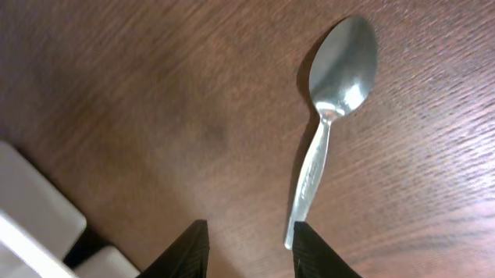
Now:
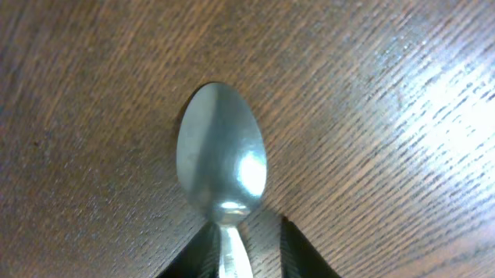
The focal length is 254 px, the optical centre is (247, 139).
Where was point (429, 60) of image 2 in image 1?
out of view
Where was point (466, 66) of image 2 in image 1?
out of view
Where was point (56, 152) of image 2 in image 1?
[270, 38]
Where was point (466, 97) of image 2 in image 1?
out of view
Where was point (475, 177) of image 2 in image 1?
out of view
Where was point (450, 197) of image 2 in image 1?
out of view
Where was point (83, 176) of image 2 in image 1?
[278, 61]
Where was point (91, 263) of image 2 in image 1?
[247, 132]
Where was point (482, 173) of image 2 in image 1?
out of view
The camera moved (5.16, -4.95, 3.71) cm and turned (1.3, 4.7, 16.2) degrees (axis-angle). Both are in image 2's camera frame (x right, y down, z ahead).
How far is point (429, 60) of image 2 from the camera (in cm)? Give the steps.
In image 1: out of view, so can't triangulate
Depth by eye ≈ 7.4 cm
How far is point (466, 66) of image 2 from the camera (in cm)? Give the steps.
In image 1: out of view, so can't triangulate
Depth by eye ≈ 7.5 cm
